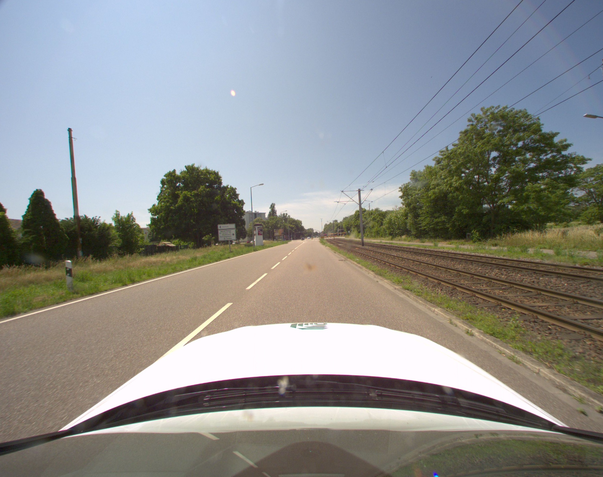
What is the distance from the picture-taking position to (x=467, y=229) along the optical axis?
24.4m

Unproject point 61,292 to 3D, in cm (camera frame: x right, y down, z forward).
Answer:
(-728, 162, 674)

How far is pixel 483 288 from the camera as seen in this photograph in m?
6.00

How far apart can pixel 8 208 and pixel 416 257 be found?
25654 mm

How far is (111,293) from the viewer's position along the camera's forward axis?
22.2 feet

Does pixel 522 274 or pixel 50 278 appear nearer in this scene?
pixel 522 274

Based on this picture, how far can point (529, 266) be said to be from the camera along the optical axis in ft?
28.7

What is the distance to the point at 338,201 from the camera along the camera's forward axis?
29165 millimetres

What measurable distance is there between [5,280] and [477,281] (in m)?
15.8

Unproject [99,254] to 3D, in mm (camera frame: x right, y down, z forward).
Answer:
(-17328, 1473, 18924)

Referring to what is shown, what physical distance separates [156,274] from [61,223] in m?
12.5

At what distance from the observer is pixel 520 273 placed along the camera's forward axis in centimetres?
720

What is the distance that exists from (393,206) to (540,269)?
139 feet

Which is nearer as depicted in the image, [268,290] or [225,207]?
[268,290]

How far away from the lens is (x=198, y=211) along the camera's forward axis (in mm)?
41575

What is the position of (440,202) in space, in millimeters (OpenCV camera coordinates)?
(16607, -4195, 27688)

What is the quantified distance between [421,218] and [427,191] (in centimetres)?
390

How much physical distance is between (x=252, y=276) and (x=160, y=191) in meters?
37.2

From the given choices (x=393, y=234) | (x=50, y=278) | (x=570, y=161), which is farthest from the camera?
(x=393, y=234)

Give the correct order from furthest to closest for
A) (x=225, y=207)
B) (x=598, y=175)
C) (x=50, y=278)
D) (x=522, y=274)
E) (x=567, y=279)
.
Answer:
(x=598, y=175) → (x=225, y=207) → (x=50, y=278) → (x=522, y=274) → (x=567, y=279)

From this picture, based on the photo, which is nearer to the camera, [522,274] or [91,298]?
[91,298]

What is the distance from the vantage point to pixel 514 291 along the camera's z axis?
567 cm

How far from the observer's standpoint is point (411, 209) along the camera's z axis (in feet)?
117
